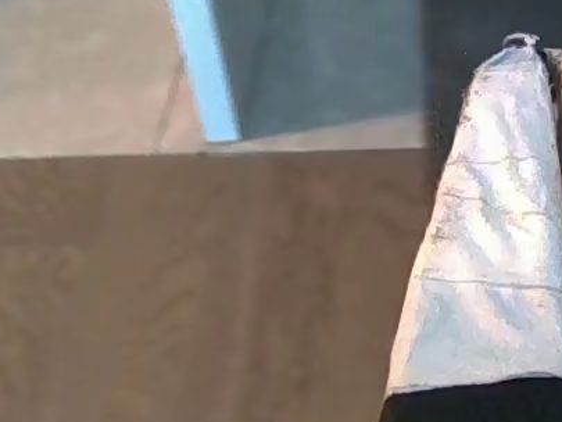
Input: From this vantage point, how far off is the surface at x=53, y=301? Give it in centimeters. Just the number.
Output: 97.4
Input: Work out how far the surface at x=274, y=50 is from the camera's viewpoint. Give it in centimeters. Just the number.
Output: 119.5
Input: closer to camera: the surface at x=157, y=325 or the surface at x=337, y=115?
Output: surface at x=157, y=325
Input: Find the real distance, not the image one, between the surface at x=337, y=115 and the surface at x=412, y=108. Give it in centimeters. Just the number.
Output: 9.2
